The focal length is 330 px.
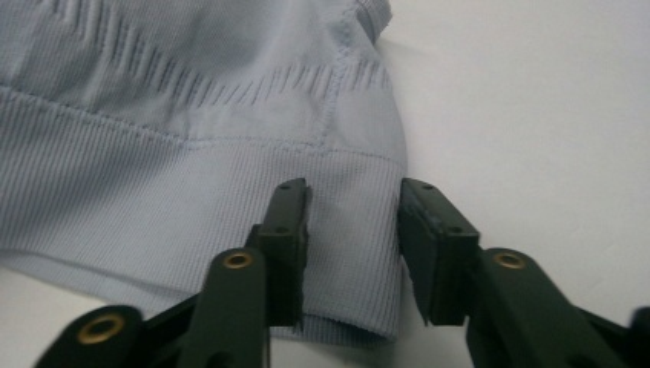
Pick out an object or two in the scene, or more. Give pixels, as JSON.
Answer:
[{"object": "ribbed hem band", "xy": [353, 230]}]

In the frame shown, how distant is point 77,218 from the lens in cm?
11.7

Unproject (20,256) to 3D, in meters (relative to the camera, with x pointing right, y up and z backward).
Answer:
(-0.100, -0.024, -0.109)

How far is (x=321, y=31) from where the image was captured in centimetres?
16.1

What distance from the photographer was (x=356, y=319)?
3.22 inches

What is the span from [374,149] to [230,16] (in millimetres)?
105

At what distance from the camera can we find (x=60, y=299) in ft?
0.32

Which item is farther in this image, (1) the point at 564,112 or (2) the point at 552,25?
(2) the point at 552,25

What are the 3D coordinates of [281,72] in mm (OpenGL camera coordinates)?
(-20, 52, -156)

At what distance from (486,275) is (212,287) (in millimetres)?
51

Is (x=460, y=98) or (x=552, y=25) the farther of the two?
(x=552, y=25)

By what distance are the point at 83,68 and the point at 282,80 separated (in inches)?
3.03

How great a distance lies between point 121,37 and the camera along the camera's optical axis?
131 mm

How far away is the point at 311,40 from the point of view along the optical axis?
161 millimetres

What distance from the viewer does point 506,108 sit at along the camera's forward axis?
151 mm

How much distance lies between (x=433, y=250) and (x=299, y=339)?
0.144 ft

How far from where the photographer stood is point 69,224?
0.377 ft

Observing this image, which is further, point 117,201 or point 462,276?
point 117,201
